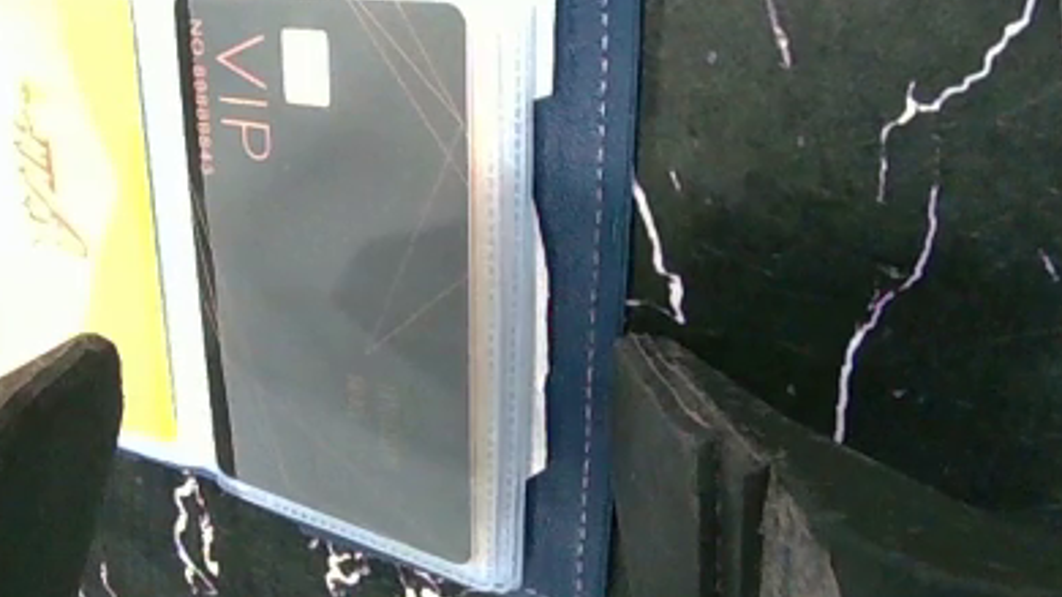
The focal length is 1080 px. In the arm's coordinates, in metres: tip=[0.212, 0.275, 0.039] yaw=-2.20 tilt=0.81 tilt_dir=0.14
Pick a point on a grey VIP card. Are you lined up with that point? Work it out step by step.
Grey VIP card: at (328, 154)
Going straight down, the gripper lands at: (416, 322)
Gap right in the picture ≈ -0.016 m
Gap up in the picture ≈ 0.023 m
Picture right, in the arm's axes = (cos(yaw), sin(yaw)) = (cos(-2.20), sin(-2.20)) = (-0.589, -0.808)
Picture up, in the arm's axes = (-sin(yaw), cos(yaw)) = (0.808, -0.589)
Move = gap right × picture right + gap up × picture up = -0.016 × (-0.589, -0.808) + 0.023 × (0.808, -0.589) = (0.028, -0.001) m
New position = tip + move = (0.212, 0.275) + (0.028, -0.001) = (0.240, 0.274) m
Distance to move = √(0.028² + (-0.001)²) = 0.028 m
Lined up (within 0.02 m)? 0.028 ≥ 0.02, so no
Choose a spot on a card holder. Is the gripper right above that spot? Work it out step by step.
Card holder: at (584, 126)
Going straight down, the gripper lands at: (416, 322)
Gap right in the picture ≈ 0.022 m
Gap up in the picture ≈ 0.032 m
Picture right, in the arm's axes = (cos(yaw), sin(yaw)) = (cos(-2.20), sin(-2.20)) = (-0.589, -0.808)
Picture up, in the arm's axes = (-sin(yaw), cos(yaw)) = (0.808, -0.589)
Move = gap right × picture right + gap up × picture up = 0.022 × (-0.589, -0.808) + 0.032 × (0.808, -0.589) = (0.013, -0.037) m
New position = tip + move = (0.212, 0.275) + (0.013, -0.037) = (0.225, 0.238) m
Distance to move = √(0.013² + (-0.037)²) = 0.039 m
Lined up (within 0.02 m)? 0.039 ≥ 0.02, so no
